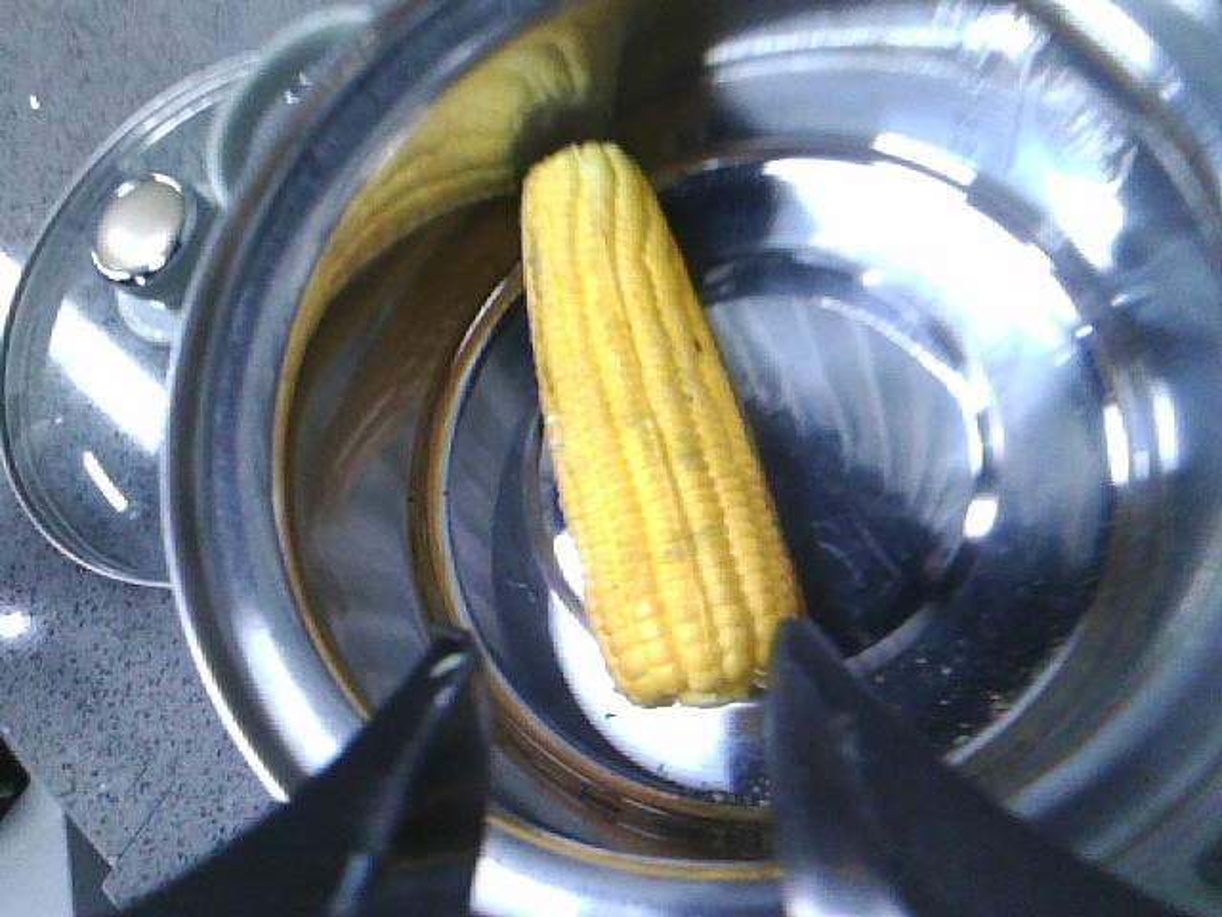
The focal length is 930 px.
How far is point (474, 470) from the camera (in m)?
0.288
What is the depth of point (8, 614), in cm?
37.7
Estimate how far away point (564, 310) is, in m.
0.236
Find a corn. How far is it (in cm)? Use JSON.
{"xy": [669, 507], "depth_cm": 20.8}
